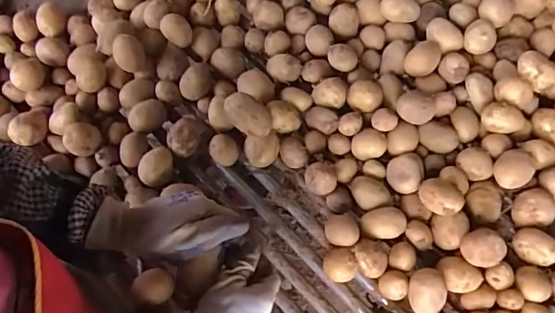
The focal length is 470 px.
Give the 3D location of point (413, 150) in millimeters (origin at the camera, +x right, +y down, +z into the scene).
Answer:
(186, -9, 643)

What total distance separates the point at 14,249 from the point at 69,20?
515 mm

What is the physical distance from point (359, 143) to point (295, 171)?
95mm

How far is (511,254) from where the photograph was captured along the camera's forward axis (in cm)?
60.3

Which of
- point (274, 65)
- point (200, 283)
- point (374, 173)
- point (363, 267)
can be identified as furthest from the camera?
point (274, 65)

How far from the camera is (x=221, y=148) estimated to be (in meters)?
0.648

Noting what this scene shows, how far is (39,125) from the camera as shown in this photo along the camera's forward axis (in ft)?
2.075

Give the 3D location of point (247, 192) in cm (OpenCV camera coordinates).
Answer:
(-4.2, 5.0, 66.0)

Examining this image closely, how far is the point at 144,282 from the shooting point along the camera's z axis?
56.7 centimetres

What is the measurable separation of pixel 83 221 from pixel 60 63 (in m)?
0.346

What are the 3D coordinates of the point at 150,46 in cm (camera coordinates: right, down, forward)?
(-19.1, -16.5, 70.7)

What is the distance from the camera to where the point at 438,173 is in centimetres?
62.2

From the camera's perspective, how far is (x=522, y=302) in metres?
0.555

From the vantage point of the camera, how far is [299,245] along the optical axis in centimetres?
61.7

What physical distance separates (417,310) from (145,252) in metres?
0.322

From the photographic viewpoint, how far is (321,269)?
60.9cm

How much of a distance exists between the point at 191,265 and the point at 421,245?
29.2 cm

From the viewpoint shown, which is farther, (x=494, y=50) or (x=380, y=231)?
(x=494, y=50)

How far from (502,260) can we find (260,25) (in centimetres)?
47.5

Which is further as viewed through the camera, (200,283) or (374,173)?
(374,173)

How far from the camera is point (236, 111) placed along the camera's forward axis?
627mm

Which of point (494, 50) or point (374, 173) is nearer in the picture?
point (374, 173)

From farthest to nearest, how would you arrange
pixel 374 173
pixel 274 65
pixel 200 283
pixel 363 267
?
pixel 274 65 > pixel 374 173 > pixel 363 267 > pixel 200 283
